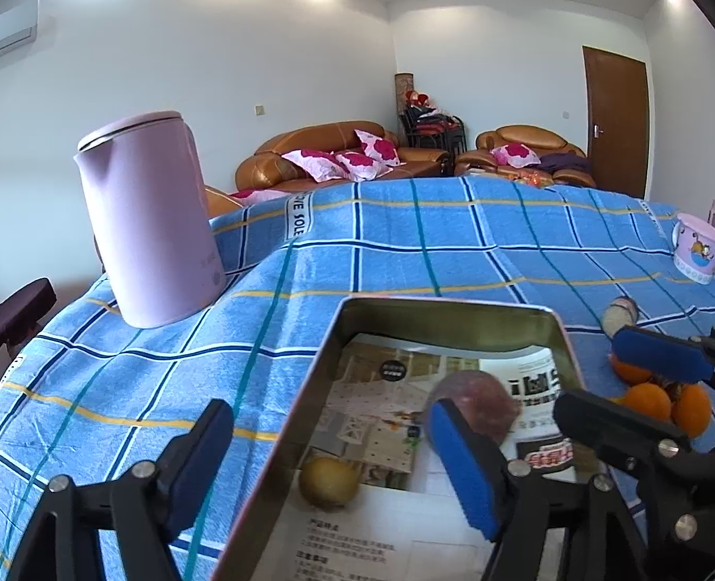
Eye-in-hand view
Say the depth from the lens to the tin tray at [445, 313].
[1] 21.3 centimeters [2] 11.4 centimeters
1
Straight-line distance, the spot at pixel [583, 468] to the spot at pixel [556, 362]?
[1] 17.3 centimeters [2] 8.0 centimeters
2
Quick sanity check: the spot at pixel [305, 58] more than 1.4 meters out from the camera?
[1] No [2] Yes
2
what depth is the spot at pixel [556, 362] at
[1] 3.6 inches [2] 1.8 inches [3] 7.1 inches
3
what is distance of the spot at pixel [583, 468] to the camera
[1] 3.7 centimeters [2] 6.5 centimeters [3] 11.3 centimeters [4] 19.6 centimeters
3
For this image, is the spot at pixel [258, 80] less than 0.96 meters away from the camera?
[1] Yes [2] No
2
